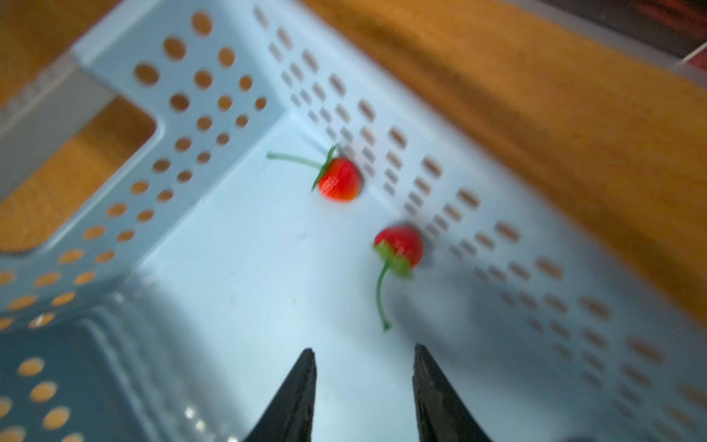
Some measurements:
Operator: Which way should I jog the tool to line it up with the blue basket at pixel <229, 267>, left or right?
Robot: Left, judging by the image.
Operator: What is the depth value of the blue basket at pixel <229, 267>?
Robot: The blue basket at pixel <229, 267> sits about 15.4 cm away.
